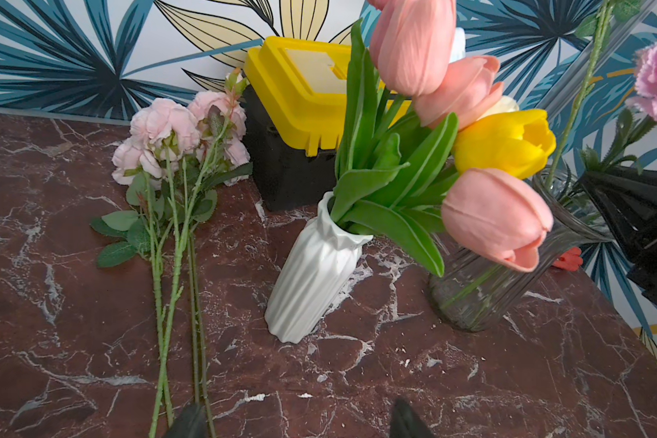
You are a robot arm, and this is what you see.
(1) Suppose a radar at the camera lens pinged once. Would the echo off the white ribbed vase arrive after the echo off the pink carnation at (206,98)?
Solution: no
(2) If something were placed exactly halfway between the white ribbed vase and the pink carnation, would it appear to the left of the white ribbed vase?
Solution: yes
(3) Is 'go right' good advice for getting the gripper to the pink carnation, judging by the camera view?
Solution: no
